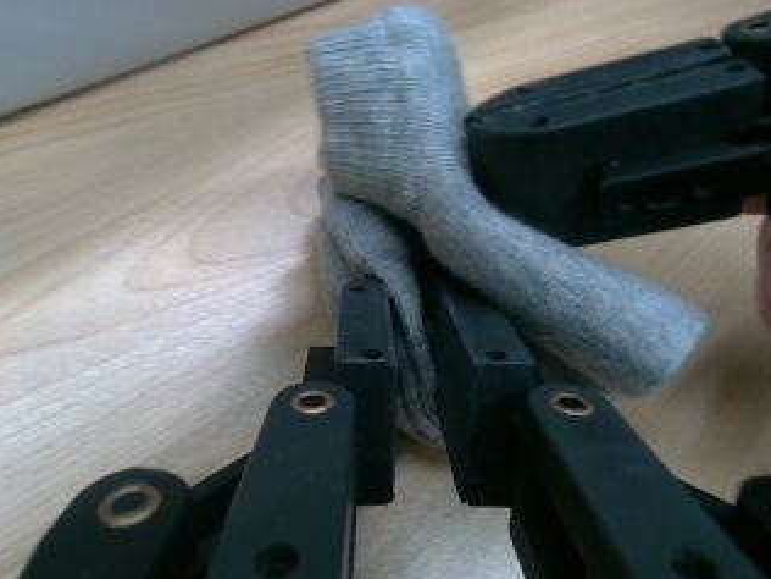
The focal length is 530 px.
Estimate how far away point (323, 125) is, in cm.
8.7
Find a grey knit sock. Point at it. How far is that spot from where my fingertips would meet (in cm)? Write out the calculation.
Where the fingertips would meet: pixel (404, 326), depth ≈ 11.4 cm
Grey knit sock: pixel (611, 326), depth ≈ 6.9 cm
Forward = object depth - fingertip depth = 6.9 - 11.4 = -4.5 cm
Right of the fingertips ≈ 2.3 cm
Down from the fingertips ≈ -0.3 cm
Distance = sqrt(forward^2 + right^2 + down^2) = sqrt((-4.5)^2 + 2.3^2 + (-0.3)^2) = 5.1 cm
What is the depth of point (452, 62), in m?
0.088
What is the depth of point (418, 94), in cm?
8.2
